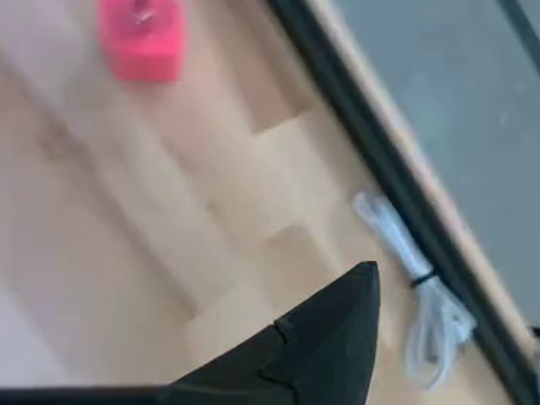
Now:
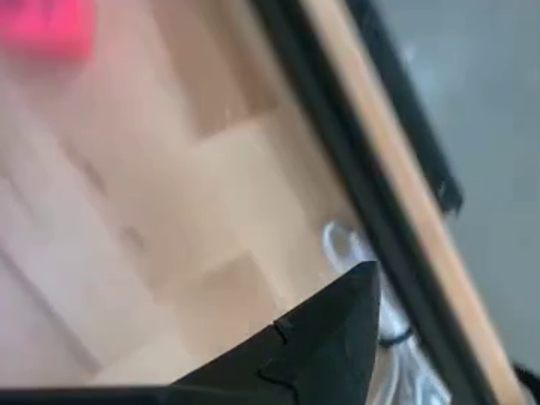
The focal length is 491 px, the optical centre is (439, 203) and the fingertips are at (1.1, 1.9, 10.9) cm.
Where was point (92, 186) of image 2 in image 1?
[184, 171]
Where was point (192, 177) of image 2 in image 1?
[254, 162]
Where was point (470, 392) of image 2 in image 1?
[488, 326]
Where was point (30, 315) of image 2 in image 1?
[145, 268]
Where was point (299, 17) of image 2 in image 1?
[322, 41]
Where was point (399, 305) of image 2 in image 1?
[421, 253]
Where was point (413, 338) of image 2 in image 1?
[435, 277]
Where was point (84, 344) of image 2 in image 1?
[185, 290]
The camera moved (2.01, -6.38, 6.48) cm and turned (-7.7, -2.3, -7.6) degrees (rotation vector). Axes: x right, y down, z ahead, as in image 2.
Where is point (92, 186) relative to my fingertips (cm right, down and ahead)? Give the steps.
Same point in image 1: (184, 171)
Lens distortion: small
Corrected for the turn = (184, 171) rotated by (7.7, 2.3, 7.6) degrees = (214, 73)
Parallax in x = 214 − 92 = 122 px
Pixels from centre = 214 − 439 = -225 px
Depth = (focal length × move right − pixels from centre × move ahead) ÷ parallax = (491 × 2.01 − (-225) × 6.48) ÷ 122 = (986.91 − (-1458)) ÷ 122 = 2444.91 ÷ 122 = 20.0 cm
Right of the camera ≈ -14.3 cm
Down from the camera ≈ -0.7 cm
Offset = (right, down, depth) − fingertips = (-14.3, -0.7, 20.0) − (1.1, 1.9, 10.9) = (-15.4, -2.6, 9.1) cm
If I closed now, would that point be between the fingertips? no
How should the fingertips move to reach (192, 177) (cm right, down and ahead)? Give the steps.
Same point in image 1: (254, 162)
Lens distortion: small
Corrected for the turn = (254, 162) rotated by (7.7, 2.3, 7.6) degrees = (284, 72)
Parallax in y = 72 − 177 = -105 px
Pixels from centre = 72 − 203 = -131 px
Depth = (focal length × move down − pixels from centre × move ahead) ÷ parallax = (491 × (-6.38) − (-131) × 6.48) ÷ (-105) = (-3132.58 − (-848.88)) ÷ (-105) = -2283.7 ÷ (-105) = 21.7 cm
Right of the camera = (x − centre x) × depth ÷ focal length = (192 − 439) × 21.7 ÷ 491 = -10.9 cm
Down from the camera = (y − centre y) × depth ÷ focal length = (177 − 203) × 21.7 ÷ 491 = -1.1 cm
Offset = (right, down, depth) − fingertips = (-10.9, -1.1, 21.7) − (1.1, 1.9, 10.9) = (-12.0, -3.0, 10.8) cm
If I closed now, would that point be between the fingertips? no
